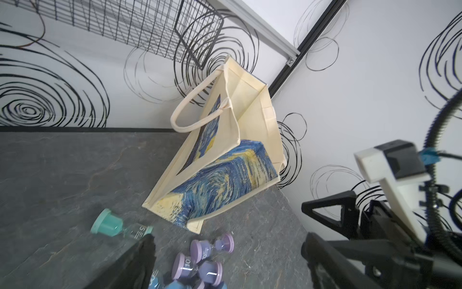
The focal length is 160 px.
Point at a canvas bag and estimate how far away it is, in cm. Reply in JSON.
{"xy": [228, 161], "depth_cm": 32.5}
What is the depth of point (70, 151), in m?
0.38
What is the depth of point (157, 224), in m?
0.39
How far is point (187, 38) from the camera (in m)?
0.44
